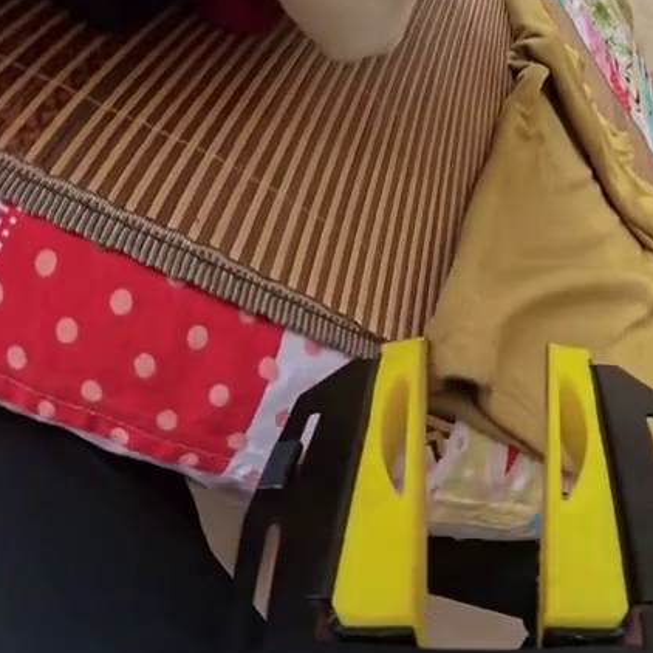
The camera depth at the point at column 317, row 350 is nineteen centimetres.
The distance from the camera to the point at column 520, row 488 is twenty-seven centimetres.
Ranking the point at column 254, row 352 and the point at column 488, row 170 by depth, the farther comes out as the point at column 488, row 170.
Seen from the camera, the point at column 461, row 53 lies further off than the point at column 115, row 492 by about sixteen centimetres.
The point at column 447, row 166 lies at roughly twenty-eight centimetres from the camera.
